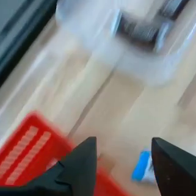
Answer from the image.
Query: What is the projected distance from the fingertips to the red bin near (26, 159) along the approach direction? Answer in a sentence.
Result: I'd say 109 mm.
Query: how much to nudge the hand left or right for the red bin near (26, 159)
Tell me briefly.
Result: From here, 108 mm to the left.
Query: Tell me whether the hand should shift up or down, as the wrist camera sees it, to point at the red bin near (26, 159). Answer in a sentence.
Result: The gripper should go down.
